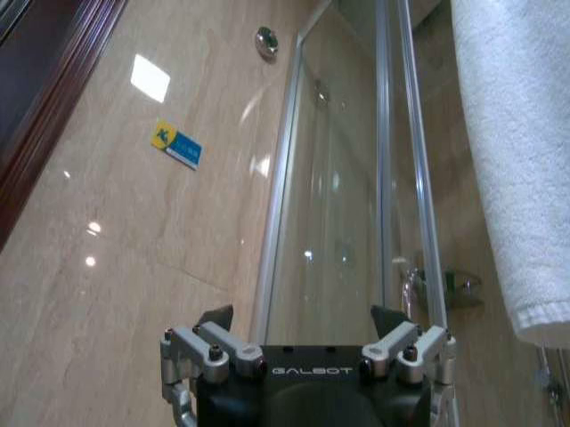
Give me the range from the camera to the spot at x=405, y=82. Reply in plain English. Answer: I'd say 60.5 cm.
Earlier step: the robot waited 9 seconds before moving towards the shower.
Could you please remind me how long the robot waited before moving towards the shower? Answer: 9 seconds
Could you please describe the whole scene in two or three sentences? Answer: The photo shows what looks like a bathroom with glossy beige surfaces and a metal-framed glass shower enclosure. White towel-like fabric is on the right, a small blue and yellow card or sign is on the beige surface at left, and dark wood trim runs along the left edge. A black and silver gripper marked GALBOT is at the bottom.
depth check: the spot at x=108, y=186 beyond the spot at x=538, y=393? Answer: nope
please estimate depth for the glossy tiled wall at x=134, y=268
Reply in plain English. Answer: Its depth is about 61.6 cm.
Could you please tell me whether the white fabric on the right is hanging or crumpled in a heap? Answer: The white fabric is hanging.
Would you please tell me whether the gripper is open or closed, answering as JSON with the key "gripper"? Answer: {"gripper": "open"}
